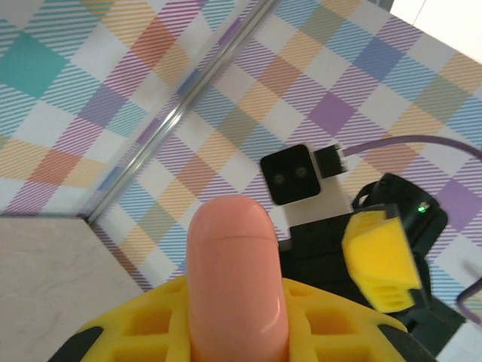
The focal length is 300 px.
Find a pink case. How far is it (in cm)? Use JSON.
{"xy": [234, 279], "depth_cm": 6.0}
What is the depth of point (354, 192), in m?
0.71
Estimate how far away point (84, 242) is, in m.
0.73
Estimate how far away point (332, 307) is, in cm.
6.8
